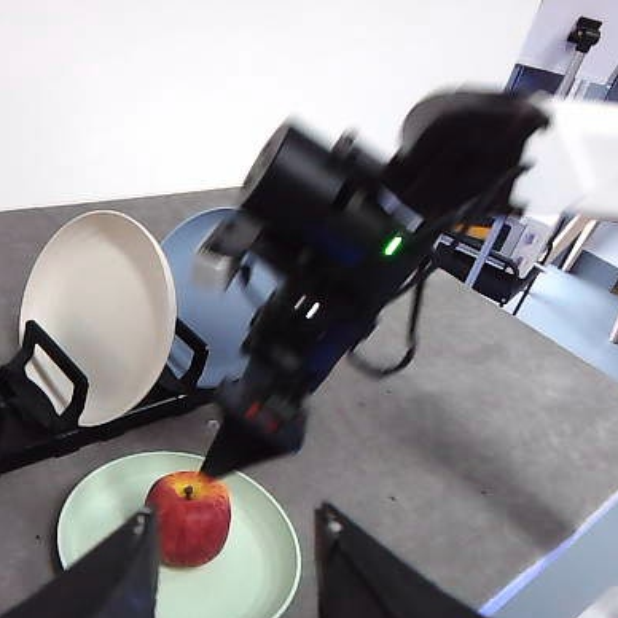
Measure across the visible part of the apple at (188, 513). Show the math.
Physical size ~ 7.5 cm
Edge pixels: (188, 472), (188, 567)
Size in pixels = 567 - 472 = 95 px
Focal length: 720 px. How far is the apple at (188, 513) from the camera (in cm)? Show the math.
Distance from the camera = focal length * physical size / size in pixels = 720 * 7.5 / 95 = 56.8 cm
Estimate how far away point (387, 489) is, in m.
0.73
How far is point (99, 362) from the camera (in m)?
0.69
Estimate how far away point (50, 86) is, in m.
0.93
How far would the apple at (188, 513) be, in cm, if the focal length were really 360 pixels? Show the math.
Distance from the camera = focal length * physical size / size in pixels = 360 * 7.5 / 95 = 28.4 cm
